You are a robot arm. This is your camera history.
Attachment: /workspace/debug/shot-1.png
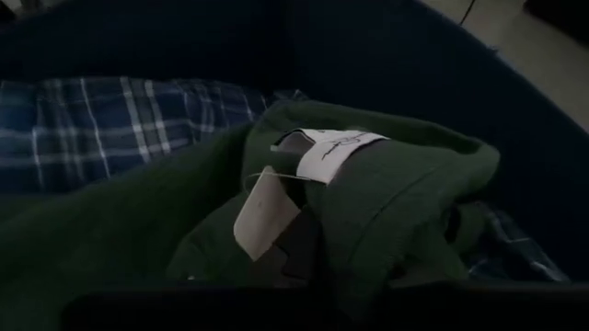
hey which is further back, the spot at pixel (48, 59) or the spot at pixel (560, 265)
The spot at pixel (48, 59).
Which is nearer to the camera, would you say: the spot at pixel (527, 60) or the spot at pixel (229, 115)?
The spot at pixel (229, 115).
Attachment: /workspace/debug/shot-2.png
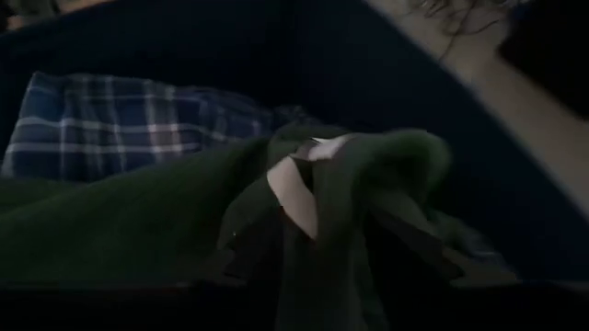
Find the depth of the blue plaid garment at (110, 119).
22.4 centimeters.
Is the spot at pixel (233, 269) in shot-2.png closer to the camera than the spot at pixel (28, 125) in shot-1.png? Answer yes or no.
Yes.
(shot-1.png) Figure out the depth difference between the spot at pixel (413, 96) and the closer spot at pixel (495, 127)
3.6 centimeters.
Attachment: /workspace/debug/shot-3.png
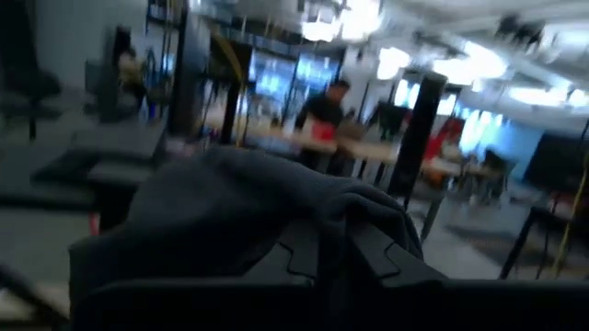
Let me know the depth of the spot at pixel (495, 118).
432.3 centimeters.
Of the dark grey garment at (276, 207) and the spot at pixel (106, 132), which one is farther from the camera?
The spot at pixel (106, 132).
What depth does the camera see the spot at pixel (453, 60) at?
461.2 centimeters.
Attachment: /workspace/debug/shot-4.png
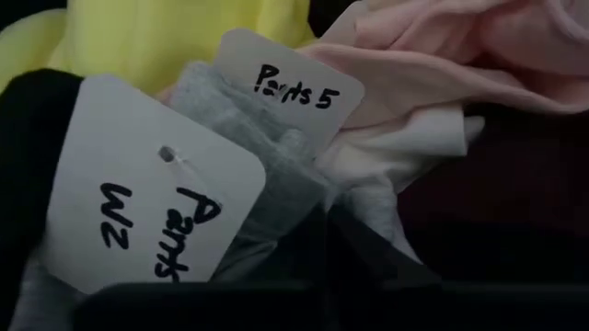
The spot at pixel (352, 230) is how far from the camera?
8.3 centimeters.
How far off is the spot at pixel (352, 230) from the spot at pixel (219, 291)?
5.4 centimeters.
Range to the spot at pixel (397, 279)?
5.8 centimeters.
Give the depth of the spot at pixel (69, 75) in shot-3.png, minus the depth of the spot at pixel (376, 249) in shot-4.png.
376.3 centimeters.
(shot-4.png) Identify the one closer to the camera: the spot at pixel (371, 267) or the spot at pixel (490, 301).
The spot at pixel (490, 301).
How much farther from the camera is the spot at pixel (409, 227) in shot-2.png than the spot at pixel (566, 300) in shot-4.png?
4.9 centimeters.
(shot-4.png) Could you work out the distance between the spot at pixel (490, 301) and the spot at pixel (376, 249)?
3.6 centimeters.
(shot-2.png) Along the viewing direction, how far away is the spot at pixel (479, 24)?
188.6 centimeters.
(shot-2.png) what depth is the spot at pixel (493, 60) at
176.3 centimeters.
